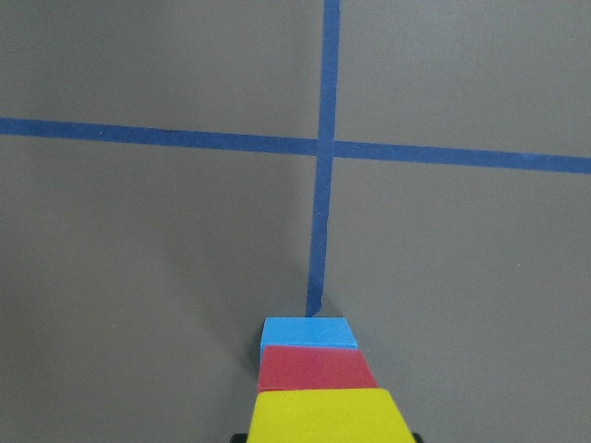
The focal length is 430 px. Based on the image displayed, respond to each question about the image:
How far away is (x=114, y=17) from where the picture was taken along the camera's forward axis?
0.835ft

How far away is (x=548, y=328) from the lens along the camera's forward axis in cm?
27.1

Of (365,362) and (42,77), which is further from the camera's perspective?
(42,77)

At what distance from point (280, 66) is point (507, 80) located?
5.46 inches

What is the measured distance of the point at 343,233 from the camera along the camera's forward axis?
0.870ft

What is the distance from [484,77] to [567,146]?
0.068 m

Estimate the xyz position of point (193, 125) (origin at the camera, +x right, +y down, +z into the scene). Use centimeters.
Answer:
(-6.2, -6.0, 25.9)

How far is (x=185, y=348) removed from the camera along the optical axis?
26.7cm

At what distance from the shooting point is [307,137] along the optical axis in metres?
0.261

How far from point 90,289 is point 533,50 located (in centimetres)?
30.8

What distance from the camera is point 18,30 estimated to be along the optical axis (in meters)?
0.254

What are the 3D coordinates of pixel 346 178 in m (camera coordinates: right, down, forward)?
(0.031, -0.028, 0.263)

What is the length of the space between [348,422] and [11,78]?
0.268m

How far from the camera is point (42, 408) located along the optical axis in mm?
268

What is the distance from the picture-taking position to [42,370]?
0.874ft

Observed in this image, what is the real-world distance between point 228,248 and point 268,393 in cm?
11.7

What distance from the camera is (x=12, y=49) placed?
255 millimetres

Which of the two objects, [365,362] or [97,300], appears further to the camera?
[97,300]

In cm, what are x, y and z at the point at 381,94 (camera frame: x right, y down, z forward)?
(5.2, -7.8, 26.0)

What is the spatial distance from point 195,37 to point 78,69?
0.073 metres
